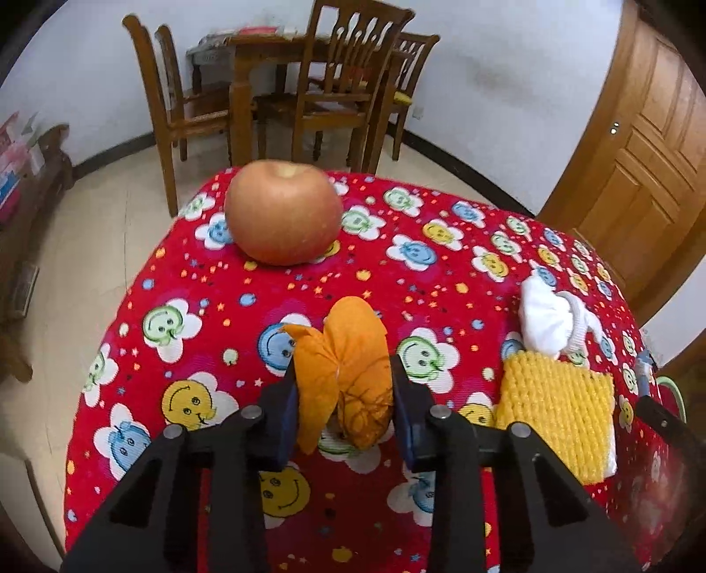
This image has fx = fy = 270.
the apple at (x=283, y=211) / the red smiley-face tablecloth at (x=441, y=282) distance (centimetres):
11.6
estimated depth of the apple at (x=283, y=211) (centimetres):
14.1
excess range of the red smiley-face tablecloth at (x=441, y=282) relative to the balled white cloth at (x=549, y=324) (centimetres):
4.5
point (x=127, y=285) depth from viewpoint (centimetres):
76.1
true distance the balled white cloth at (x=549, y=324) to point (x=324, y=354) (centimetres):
14.4
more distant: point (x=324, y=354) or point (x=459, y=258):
point (x=459, y=258)
